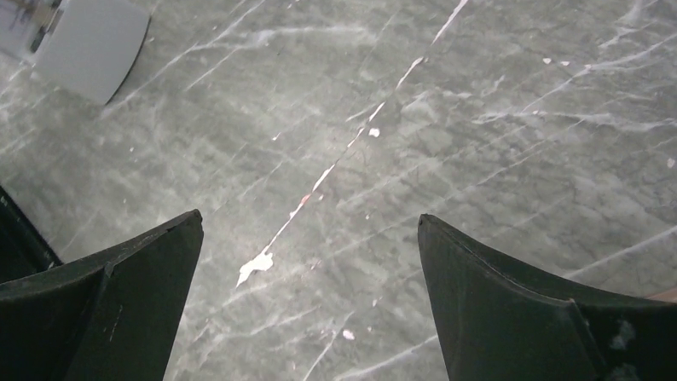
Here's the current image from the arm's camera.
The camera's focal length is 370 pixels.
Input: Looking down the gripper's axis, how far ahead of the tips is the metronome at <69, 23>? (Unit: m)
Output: approx. 0.180 m
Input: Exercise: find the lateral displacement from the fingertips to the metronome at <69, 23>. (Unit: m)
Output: 0.184 m to the left
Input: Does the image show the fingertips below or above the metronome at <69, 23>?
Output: below
